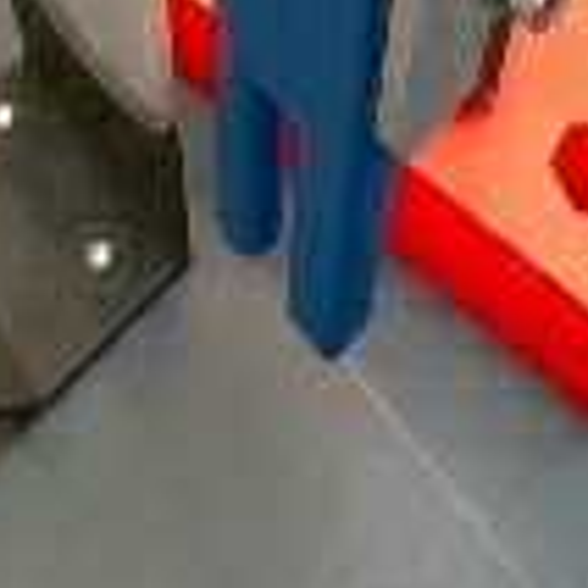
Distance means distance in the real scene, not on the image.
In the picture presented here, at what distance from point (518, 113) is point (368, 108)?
0.751ft

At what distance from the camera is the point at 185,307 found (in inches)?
14.57

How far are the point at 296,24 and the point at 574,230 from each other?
0.721ft

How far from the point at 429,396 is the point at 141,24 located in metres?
0.198

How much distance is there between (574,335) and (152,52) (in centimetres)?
22.0

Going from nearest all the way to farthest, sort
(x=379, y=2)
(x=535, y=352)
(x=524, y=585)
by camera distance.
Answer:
(x=379, y=2) < (x=524, y=585) < (x=535, y=352)

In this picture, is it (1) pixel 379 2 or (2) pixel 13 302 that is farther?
(2) pixel 13 302

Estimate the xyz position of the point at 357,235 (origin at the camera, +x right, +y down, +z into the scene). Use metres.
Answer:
(0.012, -0.008, 0.159)

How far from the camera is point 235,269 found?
37.7 cm

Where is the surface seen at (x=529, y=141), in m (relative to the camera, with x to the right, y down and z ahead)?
(0.093, -0.046, 0.344)

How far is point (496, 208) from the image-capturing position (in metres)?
0.332

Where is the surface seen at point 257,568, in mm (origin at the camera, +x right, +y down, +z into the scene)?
(-14, 76, 331)

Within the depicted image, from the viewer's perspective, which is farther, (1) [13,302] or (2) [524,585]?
(1) [13,302]

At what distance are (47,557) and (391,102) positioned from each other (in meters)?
0.247

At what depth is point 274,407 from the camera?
13.97 inches

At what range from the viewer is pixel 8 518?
33.5 centimetres

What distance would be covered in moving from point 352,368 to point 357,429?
0.020m

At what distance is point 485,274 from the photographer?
13.71 inches

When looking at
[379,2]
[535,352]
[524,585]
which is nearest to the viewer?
[379,2]

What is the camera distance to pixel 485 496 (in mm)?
344

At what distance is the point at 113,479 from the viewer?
34.2 cm

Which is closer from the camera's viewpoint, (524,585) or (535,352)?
(524,585)

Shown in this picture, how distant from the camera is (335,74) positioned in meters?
0.135
